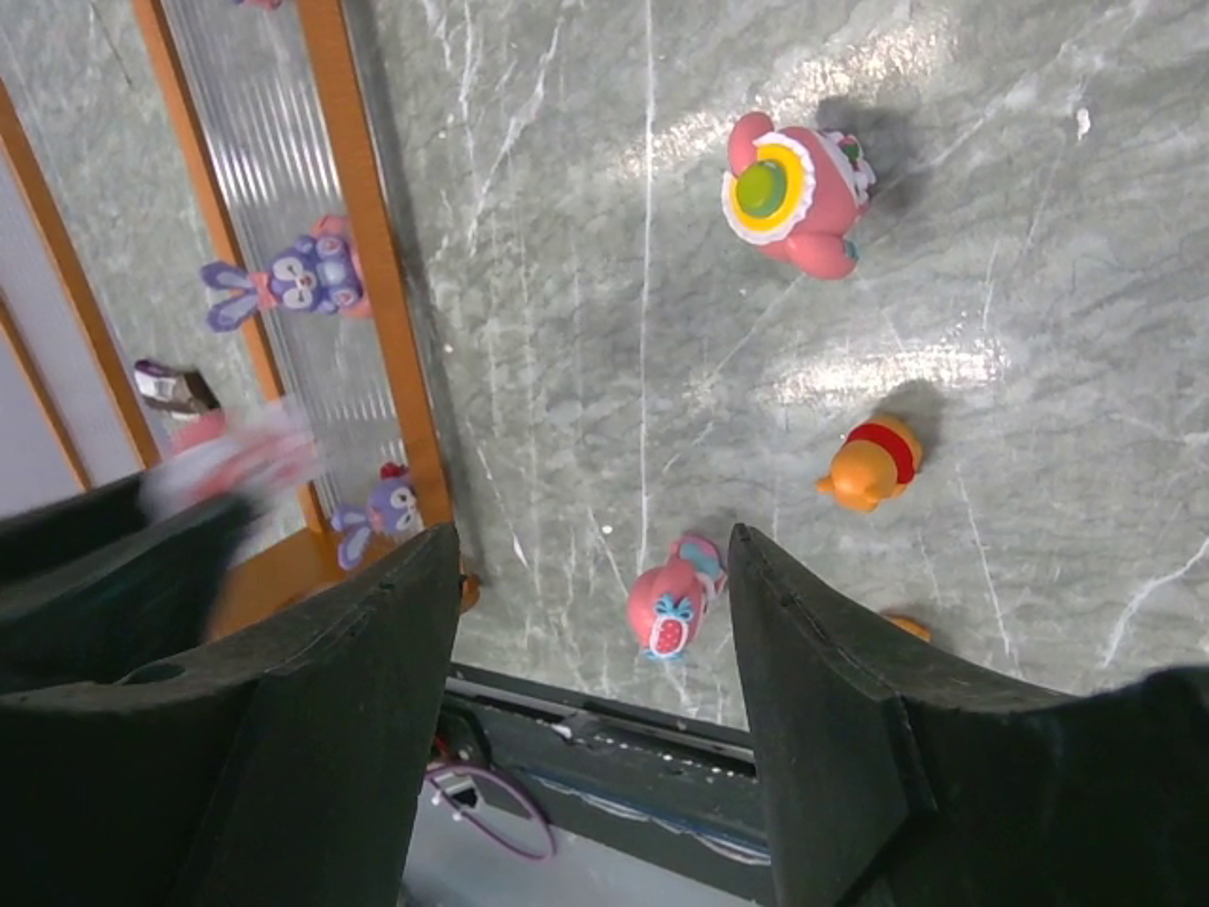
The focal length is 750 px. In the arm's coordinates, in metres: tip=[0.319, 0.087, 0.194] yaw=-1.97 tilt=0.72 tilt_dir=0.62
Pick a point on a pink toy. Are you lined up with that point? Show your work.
Pink toy: at (796, 188)
Where the gripper would land if lowered straight down: (901, 302)
Error right in the image ≈ -0.021 m
Error up in the image ≈ 0.048 m
Image right, in the arm's axes = (cos(yaw), sin(yaw)) = (cos(-1.97), sin(-1.97)) = (-0.389, -0.921)
Image up, in the arm's axes = (-sin(yaw), cos(yaw)) = (0.921, -0.389)
Move = error right · image right + error up · image up = -0.021 · (-0.389, -0.921) + 0.048 · (0.921, -0.389) = (0.052, 0.001) m
Target = tip + move = (0.319, 0.087) + (0.052, 0.001) = (0.371, 0.088) m
Length of the move = √(0.052² + 0.001²) = 0.052 m
Lined up (within 0.02 m)? 0.052 ≥ 0.02, so no
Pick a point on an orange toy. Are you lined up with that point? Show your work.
Orange toy: at (875, 463)
Where the gripper would land if lowered straight down: (901, 302)
Error right in the image ≈ 0.012 m (as if seen from straight overhead; perspective puts the point's pixel left of the landing spot)
Error up in the image ≈ -0.048 m
Image right, in the arm's axes = (cos(yaw), sin(yaw)) = (cos(-1.97), sin(-1.97)) = (-0.389, -0.921)
Image up, in the arm's axes = (-sin(yaw), cos(yaw)) = (0.921, -0.389)
Move = error right · image right + error up · image up = 0.012 · (-0.389, -0.921) + (-0.048) · (0.921, -0.389) = (-0.049, 0.008) m
Target = tip + move = (0.319, 0.087) + (-0.049, 0.008) = (0.270, 0.095) m
Length of the move = √((-0.049)² + 0.008²) = 0.050 m
Lined up (within 0.02 m)? 0.050 ≥ 0.02, so no
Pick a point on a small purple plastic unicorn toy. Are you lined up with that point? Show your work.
Small purple plastic unicorn toy: at (312, 274)
Where the gripper would land if lowered straight down: (901, 302)
Error right in the image ≈ -0.318 m
Error up in the image ≈ -0.034 m (as if seen from straight overhead; perspective puts the point's pixel above the landing spot)
Image right, in the arm's axes = (cos(yaw), sin(yaw)) = (cos(-1.97), sin(-1.97)) = (-0.389, -0.921)
Image up, in the arm's axes = (-sin(yaw), cos(yaw)) = (0.921, -0.389)
Move = error right · image right + error up · image up = -0.318 · (-0.389, -0.921) + (-0.034) · (0.921, -0.389) = (0.092, 0.306) m
Target = tip + move = (0.319, 0.087) + (0.092, 0.306) = (0.411, 0.393) m
Length of the move = √(0.092² + 0.306²) = 0.320 m
Lined up (within 0.02 m)? 0.320 ≥ 0.02, so no
